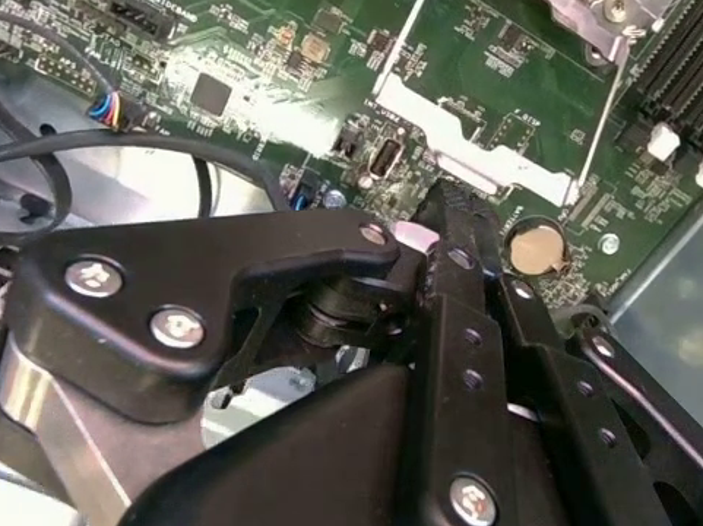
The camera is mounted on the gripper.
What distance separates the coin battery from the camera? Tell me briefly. The depth is 20.8 cm.
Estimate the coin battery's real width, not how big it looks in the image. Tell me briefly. Around 2.1 cm across.
